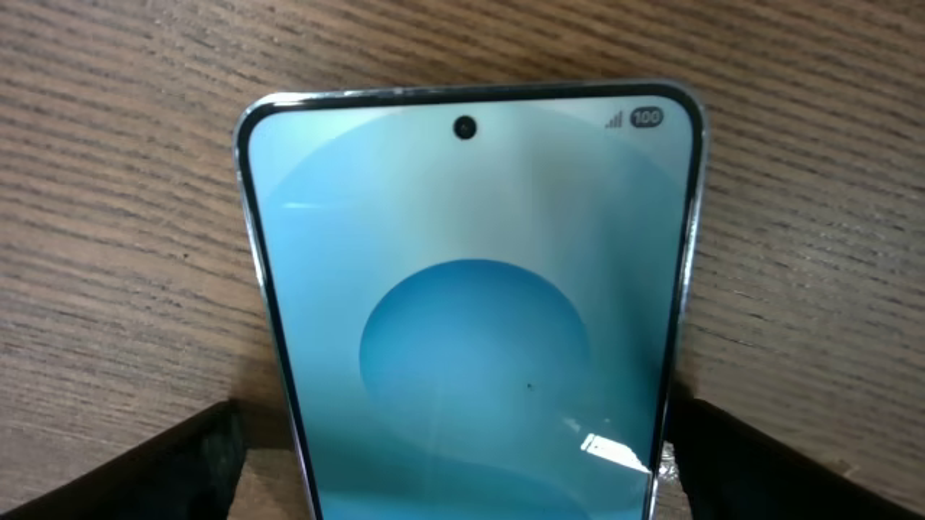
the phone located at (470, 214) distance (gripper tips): 4.6 cm
